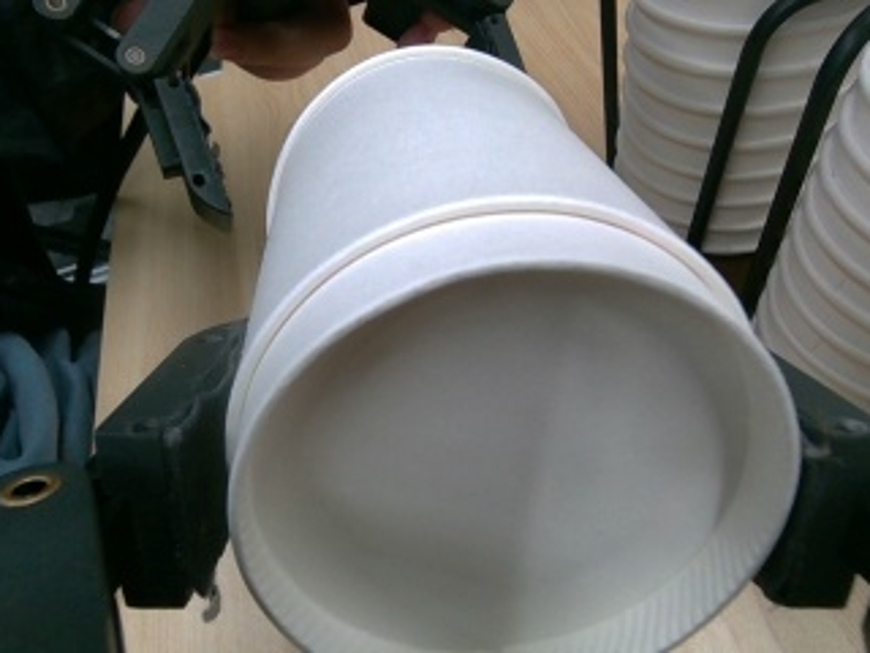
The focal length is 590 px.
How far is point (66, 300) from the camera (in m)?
0.34
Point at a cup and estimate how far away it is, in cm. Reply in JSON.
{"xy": [504, 409], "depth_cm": 6.6}
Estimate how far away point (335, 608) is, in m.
0.08
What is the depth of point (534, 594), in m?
0.08
